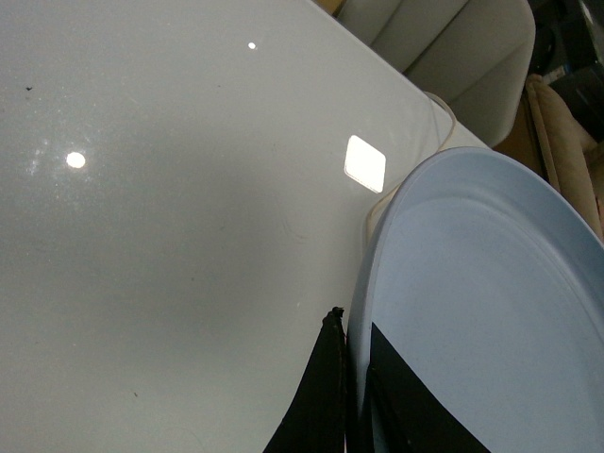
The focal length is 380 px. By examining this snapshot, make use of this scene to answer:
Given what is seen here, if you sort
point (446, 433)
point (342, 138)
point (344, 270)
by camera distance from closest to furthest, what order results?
1. point (446, 433)
2. point (344, 270)
3. point (342, 138)

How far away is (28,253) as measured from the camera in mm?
261

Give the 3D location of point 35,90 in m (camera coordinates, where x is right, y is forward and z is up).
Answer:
(-0.215, 0.301, 0.114)

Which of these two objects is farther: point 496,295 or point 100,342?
point 100,342

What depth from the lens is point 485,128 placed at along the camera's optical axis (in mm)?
822

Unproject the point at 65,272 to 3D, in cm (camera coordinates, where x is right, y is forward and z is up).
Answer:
(-17.1, 27.0, -2.9)

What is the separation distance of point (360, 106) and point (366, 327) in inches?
20.49

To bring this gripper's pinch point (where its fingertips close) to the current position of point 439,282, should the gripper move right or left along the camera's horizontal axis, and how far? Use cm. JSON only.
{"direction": "right", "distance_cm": 4.5}

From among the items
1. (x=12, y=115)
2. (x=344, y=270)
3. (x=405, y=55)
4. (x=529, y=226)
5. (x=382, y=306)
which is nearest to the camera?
(x=382, y=306)

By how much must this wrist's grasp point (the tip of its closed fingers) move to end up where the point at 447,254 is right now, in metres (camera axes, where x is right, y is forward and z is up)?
(0.051, 0.054, 0.012)

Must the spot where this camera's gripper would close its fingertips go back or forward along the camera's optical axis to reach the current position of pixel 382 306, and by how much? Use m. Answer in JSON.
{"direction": "forward", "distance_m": 0.024}

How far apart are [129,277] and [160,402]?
0.097m

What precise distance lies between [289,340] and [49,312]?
196 mm

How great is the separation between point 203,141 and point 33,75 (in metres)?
0.145

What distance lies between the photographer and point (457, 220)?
16.4cm

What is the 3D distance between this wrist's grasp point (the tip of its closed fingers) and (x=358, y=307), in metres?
0.012

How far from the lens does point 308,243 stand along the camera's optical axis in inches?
16.21

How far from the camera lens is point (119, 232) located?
0.301 meters

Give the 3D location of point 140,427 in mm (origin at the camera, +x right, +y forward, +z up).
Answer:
(-116, 267, -140)

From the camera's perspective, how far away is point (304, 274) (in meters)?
0.394

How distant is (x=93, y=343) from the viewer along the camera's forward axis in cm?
26.7

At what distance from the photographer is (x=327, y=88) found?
52.8 cm

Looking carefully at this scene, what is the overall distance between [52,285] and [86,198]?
72mm

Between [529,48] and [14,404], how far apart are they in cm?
95.9

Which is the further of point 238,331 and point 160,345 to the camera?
point 238,331

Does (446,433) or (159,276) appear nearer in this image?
(446,433)

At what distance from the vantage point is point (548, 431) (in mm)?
151
